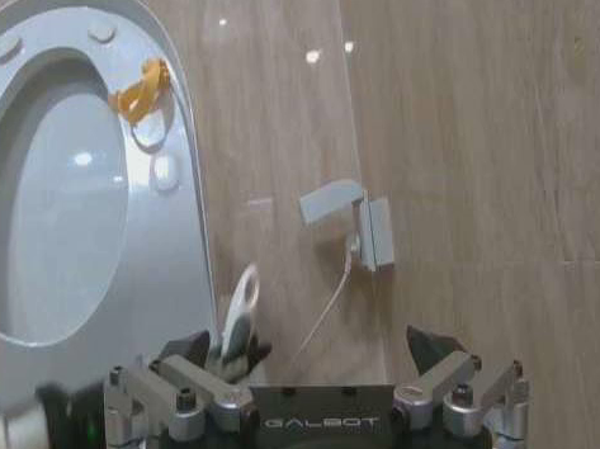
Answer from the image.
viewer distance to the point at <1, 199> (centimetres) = 53.9
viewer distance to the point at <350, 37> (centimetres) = 82.6
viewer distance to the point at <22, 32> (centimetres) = 56.4
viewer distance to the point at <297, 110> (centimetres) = 87.1
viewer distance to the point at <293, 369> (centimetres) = 79.2
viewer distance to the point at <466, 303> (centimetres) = 45.2
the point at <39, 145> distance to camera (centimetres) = 56.6
